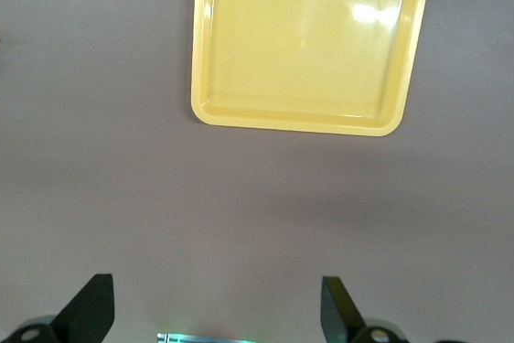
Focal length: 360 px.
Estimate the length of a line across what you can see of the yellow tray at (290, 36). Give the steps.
Real size ≈ 33.5 cm
Edges: (193, 27), (416, 48)
Apparent size = √((416 − 193)² + (48 − 27)²) = 224 px
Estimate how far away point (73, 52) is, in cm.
54.1
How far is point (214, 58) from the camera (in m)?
0.550
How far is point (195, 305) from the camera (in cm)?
67.4
